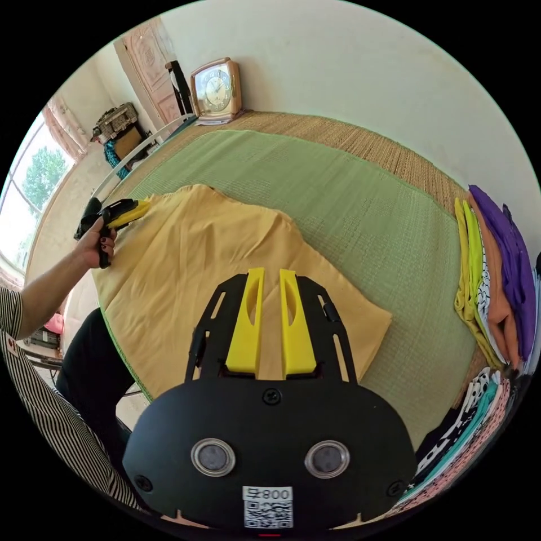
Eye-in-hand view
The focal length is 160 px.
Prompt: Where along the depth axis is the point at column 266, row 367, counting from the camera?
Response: 19.2 cm

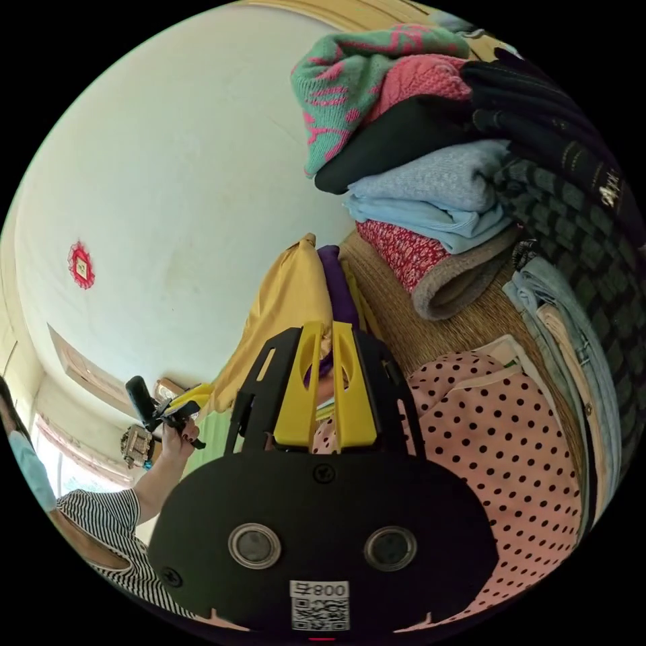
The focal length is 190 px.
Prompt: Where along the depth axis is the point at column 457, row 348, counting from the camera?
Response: 21.4 cm

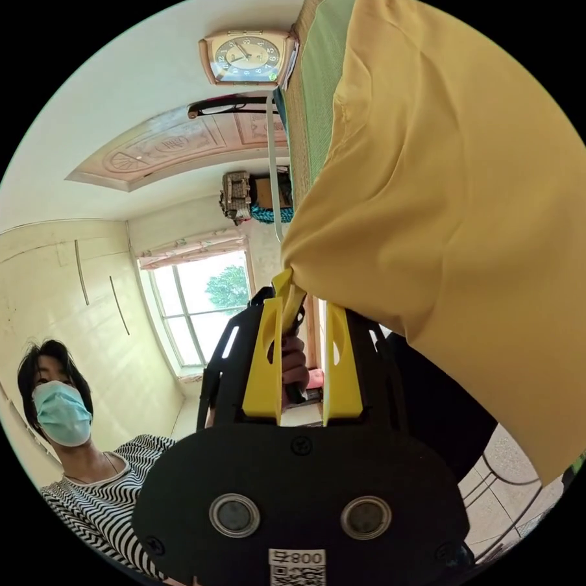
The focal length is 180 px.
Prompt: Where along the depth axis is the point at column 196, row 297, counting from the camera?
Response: 297.2 cm

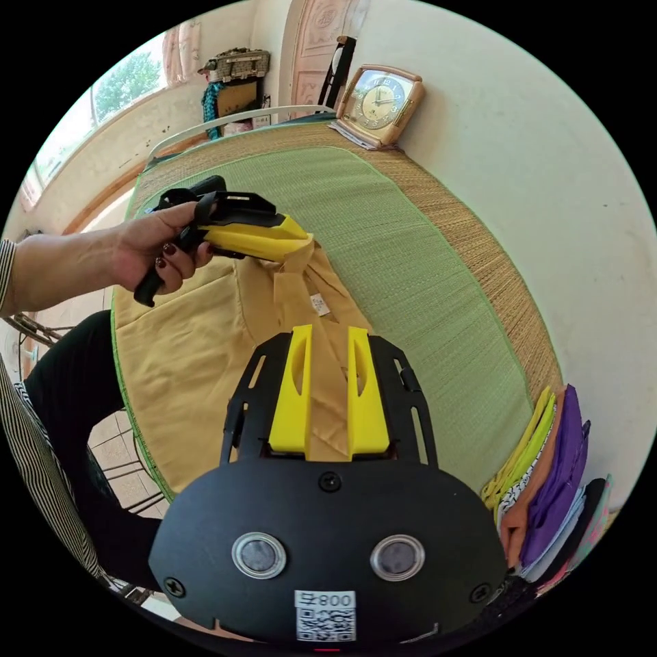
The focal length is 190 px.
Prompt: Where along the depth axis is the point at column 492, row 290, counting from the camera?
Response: 37.5 cm

